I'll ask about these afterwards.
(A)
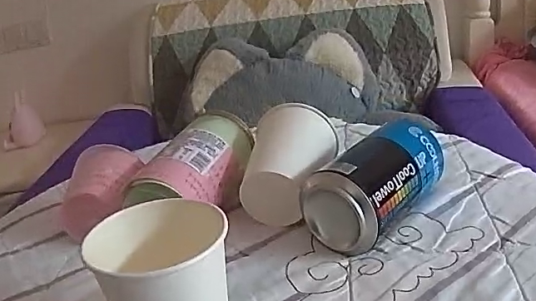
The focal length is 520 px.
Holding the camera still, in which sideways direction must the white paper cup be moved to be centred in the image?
right

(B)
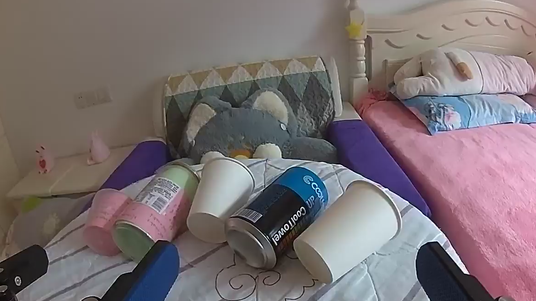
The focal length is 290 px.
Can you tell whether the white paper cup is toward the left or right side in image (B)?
right

